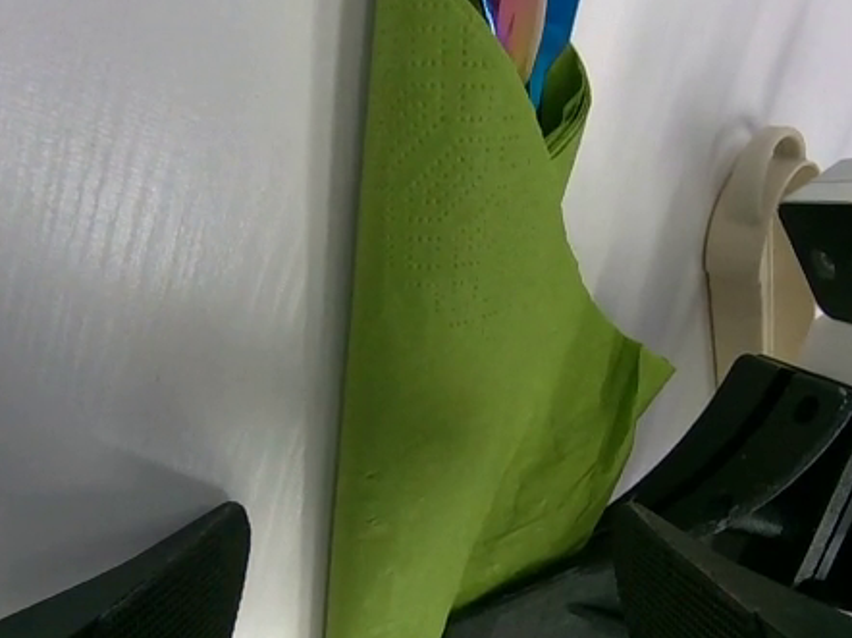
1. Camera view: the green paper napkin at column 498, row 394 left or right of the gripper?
That's right.
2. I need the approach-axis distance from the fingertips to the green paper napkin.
Something like 3.0 cm.
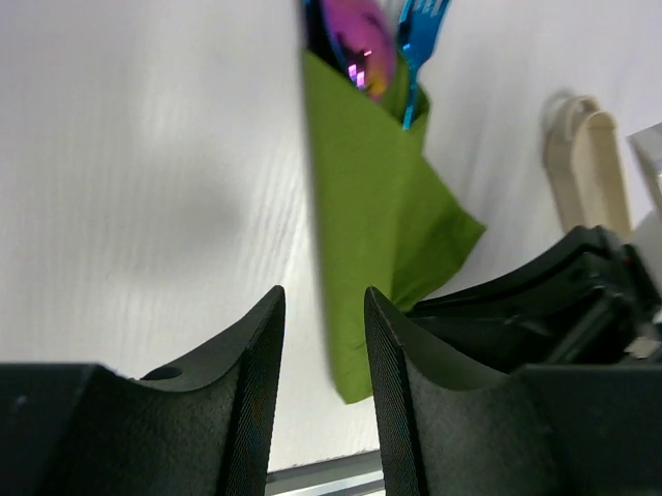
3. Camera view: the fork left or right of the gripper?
That's right.
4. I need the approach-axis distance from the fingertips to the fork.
Something like 13.3 cm.
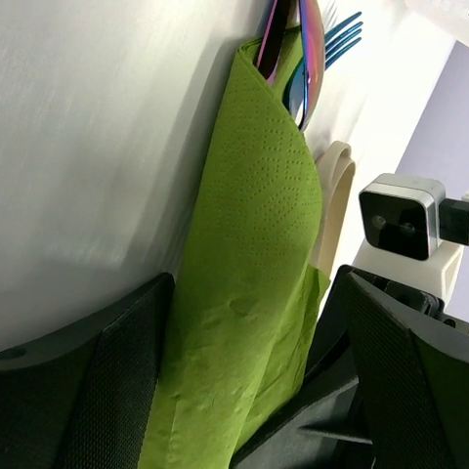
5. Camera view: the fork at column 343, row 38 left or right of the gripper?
That's right.
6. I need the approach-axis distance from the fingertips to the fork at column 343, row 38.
Something like 12.7 cm.
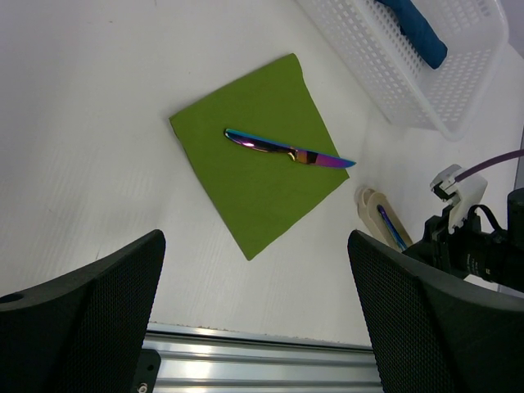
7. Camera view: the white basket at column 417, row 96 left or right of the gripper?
That's right.
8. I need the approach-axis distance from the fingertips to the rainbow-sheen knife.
Something like 24.0 cm.
